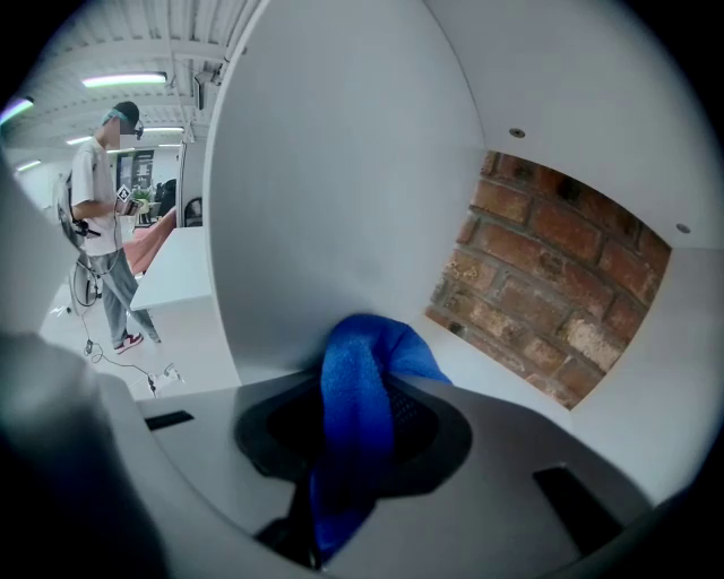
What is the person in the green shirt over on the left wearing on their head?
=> The person's shirt is white, not green, and they have a dark cap on.
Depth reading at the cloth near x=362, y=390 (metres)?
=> The cloth near x=362, y=390 appears at a camera distance of 0.079 m.
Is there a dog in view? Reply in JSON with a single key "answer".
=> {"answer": "no"}
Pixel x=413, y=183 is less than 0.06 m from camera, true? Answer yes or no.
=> no
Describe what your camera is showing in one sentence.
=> A wide fisheye view shows a blue cloth bunched up at a dark gripper, white panels with a brick-patterned section to the right, and a person standing in a bright room to the left.
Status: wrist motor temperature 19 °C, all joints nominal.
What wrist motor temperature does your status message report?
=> My status message reports a wrist motor temperature of 19 °C.
